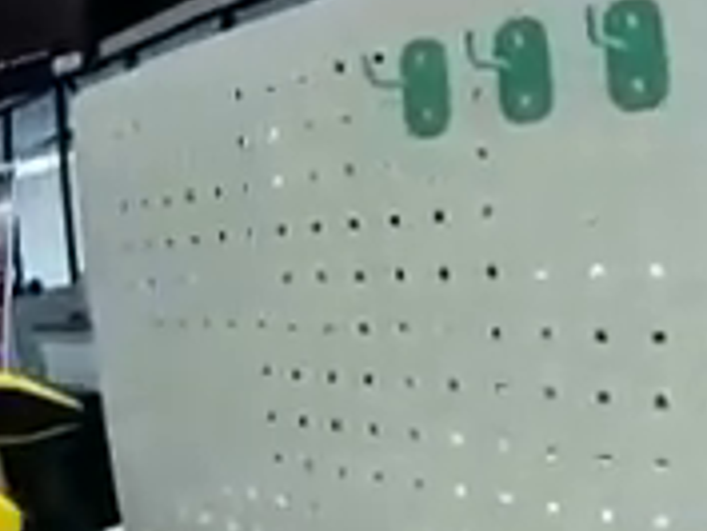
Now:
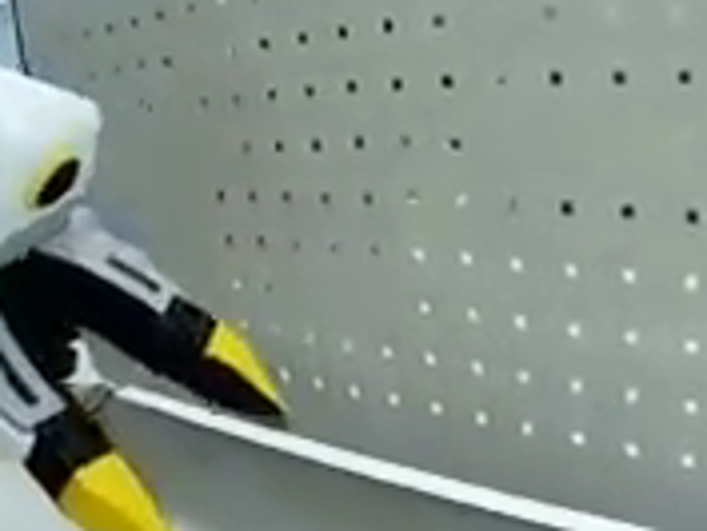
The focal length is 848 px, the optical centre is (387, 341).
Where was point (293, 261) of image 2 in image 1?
[338, 485]
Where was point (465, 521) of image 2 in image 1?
out of view
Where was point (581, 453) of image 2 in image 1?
out of view
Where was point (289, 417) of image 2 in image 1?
out of view
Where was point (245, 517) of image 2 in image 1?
out of view
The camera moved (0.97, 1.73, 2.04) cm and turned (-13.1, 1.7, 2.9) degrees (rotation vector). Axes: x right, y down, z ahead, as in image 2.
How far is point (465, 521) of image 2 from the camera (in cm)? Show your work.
Match in image 1: out of view, so can't triangulate
Depth: about 40.4 cm
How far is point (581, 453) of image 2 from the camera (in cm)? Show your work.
Match in image 1: out of view, so can't triangulate
Depth: about 36.6 cm
